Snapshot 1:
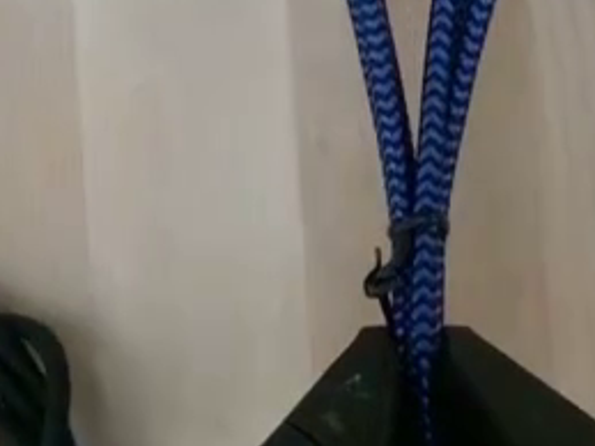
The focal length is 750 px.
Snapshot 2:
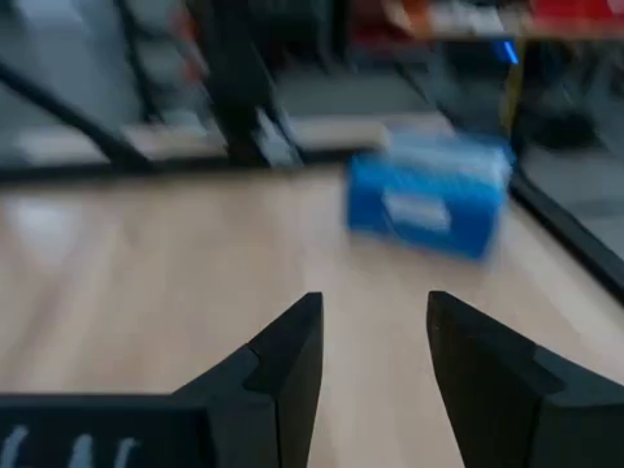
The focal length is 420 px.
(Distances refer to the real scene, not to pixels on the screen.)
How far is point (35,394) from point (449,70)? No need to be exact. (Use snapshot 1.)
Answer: 0.10 metres
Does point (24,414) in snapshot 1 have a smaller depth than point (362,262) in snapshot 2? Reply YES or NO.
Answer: YES
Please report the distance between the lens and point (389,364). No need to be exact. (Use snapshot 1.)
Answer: 0.09 metres
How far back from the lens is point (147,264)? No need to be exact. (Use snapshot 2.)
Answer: 0.44 metres
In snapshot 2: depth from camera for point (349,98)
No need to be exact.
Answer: 3.26 metres
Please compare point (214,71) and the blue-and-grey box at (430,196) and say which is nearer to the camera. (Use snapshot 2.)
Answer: the blue-and-grey box at (430,196)
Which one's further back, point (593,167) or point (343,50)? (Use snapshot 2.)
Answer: point (343,50)
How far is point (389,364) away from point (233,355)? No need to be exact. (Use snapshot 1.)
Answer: 0.07 metres
